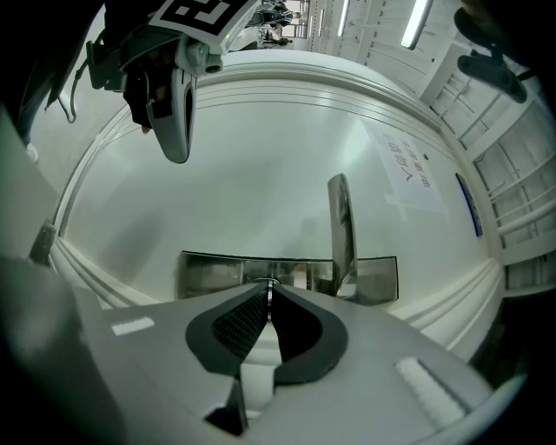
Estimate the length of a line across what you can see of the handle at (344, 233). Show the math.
Physical size: about 2.1 cm
Endpoints: (331, 234), (354, 233)
Size in pixels = sqrt((354 - 331)^2 + (234 - 233)^2) = 23 px
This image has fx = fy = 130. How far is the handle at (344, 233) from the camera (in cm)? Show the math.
Depth = focal length * physical size / size in pixels = 130 * 2.1 / 23 = 11.9 cm
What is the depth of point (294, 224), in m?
0.184
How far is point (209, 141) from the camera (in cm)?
24.7
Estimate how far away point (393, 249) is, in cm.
17.1
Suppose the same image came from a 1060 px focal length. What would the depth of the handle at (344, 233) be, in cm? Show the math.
Depth = focal length * physical size / size in pixels = 1060 * 2.1 / 23 = 96.8 cm
